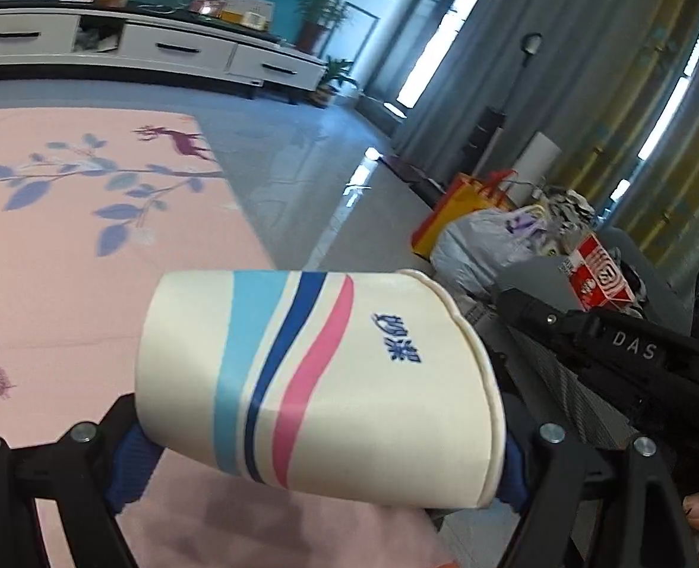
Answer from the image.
The white paper cup at [319, 385] is how far from the camera (cm)?
Answer: 7.5 cm
Roughly how far is the spot at pixel [626, 258] from the white paper cup at [319, 385] in the actual scene (cm)?
Answer: 165.2 cm
I need the actual distance from the spot at pixel [252, 453] to the pink tablecloth at [5, 266], not the on-screen one. (Unit: cm)
Answer: 27.2 cm
farther from camera: the spot at pixel [184, 480] than the white TV stand at [141, 46]?
Answer: nope
I'm checking: the pink tablecloth at [5, 266] further than 10 cm from the camera?
Answer: yep
Could you check if the spot at pixel [626, 258] is closer to the camera than 200 cm?
Answer: yep
